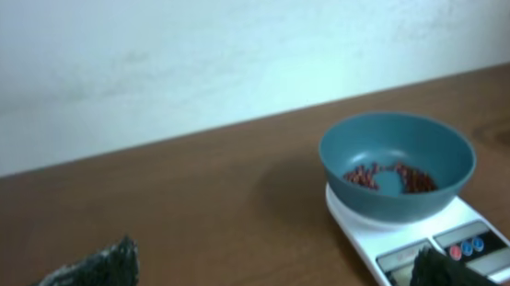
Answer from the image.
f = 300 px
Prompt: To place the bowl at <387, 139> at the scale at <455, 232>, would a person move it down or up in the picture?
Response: down

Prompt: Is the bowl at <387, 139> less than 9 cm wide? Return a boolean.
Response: false

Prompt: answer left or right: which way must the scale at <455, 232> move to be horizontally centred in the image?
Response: left

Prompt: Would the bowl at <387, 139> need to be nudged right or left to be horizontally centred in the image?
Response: left

